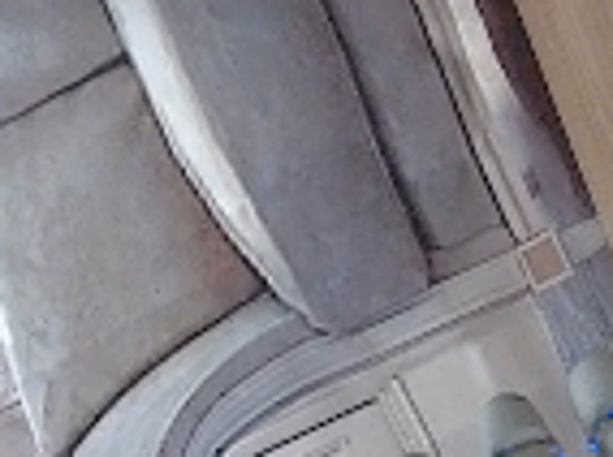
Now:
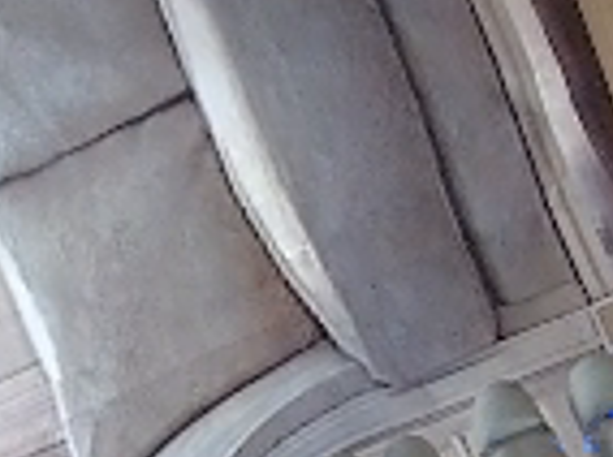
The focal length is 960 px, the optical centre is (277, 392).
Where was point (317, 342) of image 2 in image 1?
[258, 295]
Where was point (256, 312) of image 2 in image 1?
[199, 268]
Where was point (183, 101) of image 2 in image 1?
[119, 65]
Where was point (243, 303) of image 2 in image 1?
[186, 260]
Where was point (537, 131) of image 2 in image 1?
[461, 79]
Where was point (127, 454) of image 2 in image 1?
[80, 412]
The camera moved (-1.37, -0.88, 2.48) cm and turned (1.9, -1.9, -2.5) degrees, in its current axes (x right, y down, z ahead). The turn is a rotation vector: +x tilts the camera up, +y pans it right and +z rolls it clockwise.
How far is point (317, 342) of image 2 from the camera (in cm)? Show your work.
In image 1: (258, 295)
Lens distortion: small, but non-square pixels can throw off triangulation
Depth by eye ≈ 56.8 cm
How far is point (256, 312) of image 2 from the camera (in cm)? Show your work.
In image 1: (199, 268)
Lens distortion: small, but non-square pixels can throw off triangulation
Depth by eye ≈ 58.1 cm
